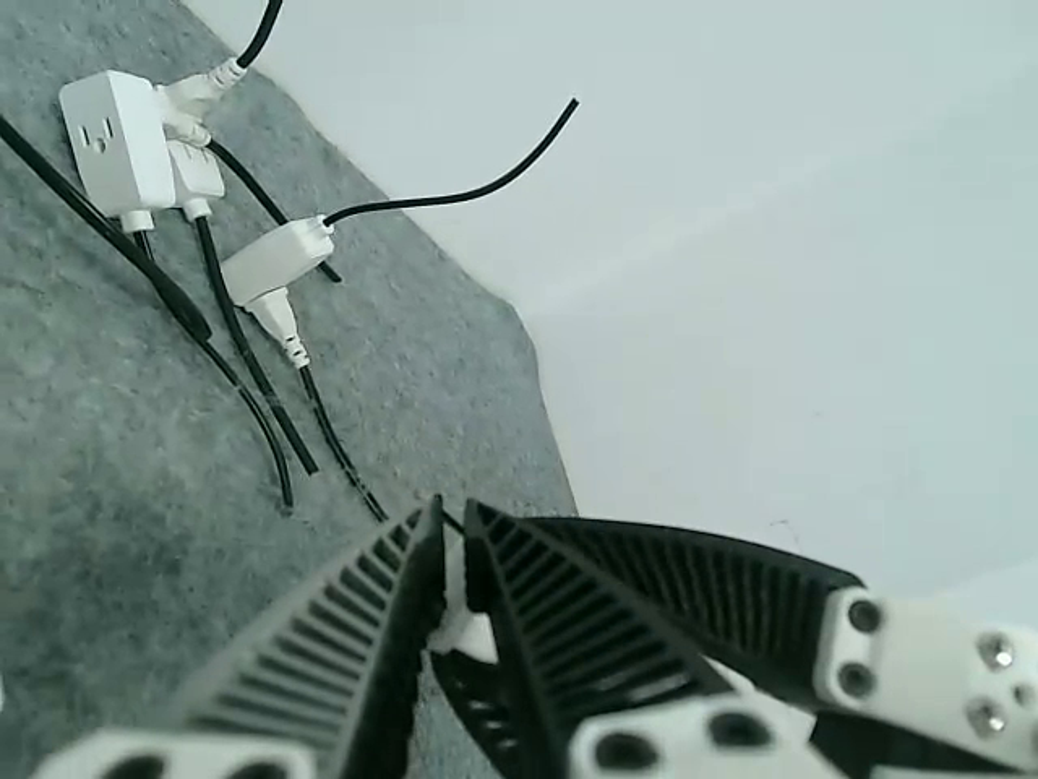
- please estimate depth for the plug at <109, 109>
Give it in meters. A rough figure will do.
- About 0.27 meters
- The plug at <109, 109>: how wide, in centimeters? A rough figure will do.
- About 3 centimeters
